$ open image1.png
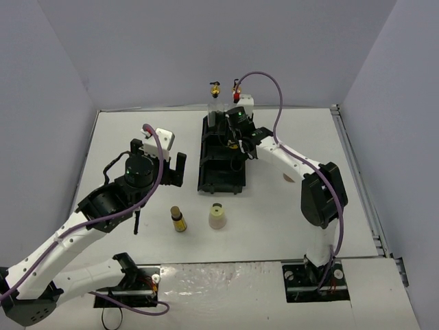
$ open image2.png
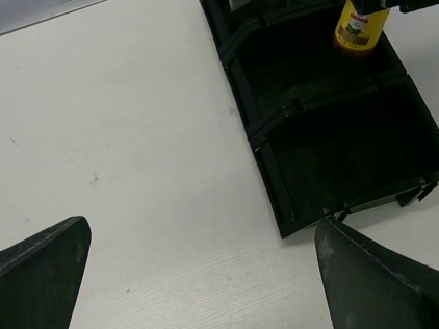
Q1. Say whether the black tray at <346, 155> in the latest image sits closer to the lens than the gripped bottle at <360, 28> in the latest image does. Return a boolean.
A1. false

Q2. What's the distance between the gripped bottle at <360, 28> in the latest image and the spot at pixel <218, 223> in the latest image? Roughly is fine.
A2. approx 10 inches

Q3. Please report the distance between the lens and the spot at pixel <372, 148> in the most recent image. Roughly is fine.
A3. Looks like 19 inches.

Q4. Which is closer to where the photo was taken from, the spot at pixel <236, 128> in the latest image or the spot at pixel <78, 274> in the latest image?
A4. Closer: the spot at pixel <78, 274> in the latest image

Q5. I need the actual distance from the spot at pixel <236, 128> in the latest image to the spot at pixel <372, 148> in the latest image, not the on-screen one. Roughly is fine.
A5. approx 6 inches

